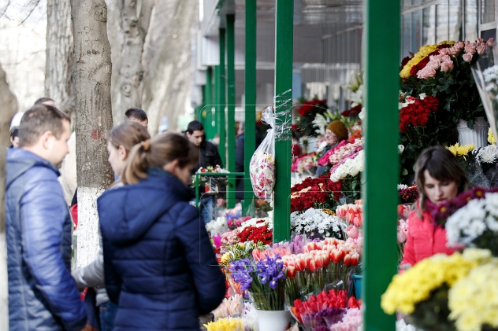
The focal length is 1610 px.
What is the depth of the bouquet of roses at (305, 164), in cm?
2114.1
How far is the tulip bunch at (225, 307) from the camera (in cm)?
1161.7
